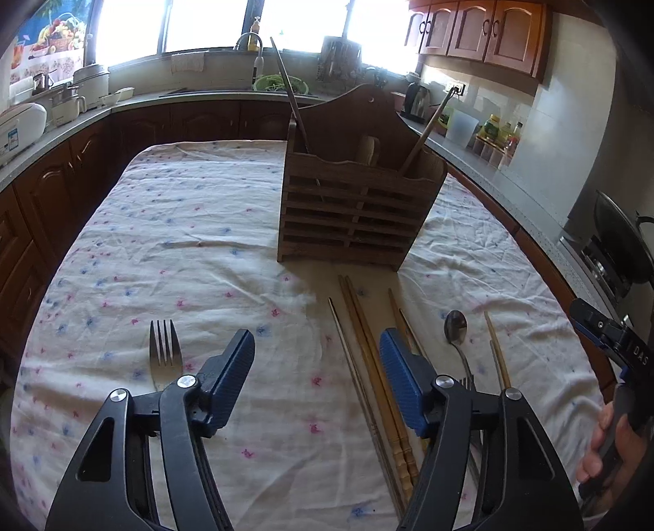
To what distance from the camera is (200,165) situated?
0.398m

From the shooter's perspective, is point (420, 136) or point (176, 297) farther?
point (420, 136)

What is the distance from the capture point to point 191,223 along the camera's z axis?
0.916 ft

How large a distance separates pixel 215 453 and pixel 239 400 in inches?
1.75

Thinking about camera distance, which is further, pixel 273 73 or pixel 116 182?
pixel 273 73

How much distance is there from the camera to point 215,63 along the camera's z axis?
3.616ft

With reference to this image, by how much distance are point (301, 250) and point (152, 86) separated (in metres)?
1.791

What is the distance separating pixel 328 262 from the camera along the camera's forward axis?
0.271 meters

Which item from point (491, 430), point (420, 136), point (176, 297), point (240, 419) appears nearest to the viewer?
point (491, 430)

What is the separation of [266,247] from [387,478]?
247 mm

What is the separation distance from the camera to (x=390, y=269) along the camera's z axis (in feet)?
0.928

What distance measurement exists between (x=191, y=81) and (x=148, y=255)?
1.612 meters

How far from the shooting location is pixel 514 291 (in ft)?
0.986

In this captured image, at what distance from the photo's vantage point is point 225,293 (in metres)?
0.217

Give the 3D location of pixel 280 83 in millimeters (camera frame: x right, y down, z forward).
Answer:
(-191, -1028, 1127)

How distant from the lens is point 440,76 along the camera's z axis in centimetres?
125.4

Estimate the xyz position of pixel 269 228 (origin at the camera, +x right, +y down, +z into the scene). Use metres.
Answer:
(-0.055, -0.047, 0.297)

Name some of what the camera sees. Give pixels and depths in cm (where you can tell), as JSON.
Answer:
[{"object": "fork", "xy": [165, 355], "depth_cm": 16.1}, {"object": "metal spoon", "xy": [457, 329], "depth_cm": 21.9}, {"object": "white floral tablecloth", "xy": [184, 228], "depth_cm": 27.0}, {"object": "wok", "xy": [621, 244]}, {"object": "rice cooker", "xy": [20, 122]}, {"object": "wooden slatted utensil holder", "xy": [351, 196], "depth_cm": 21.2}]
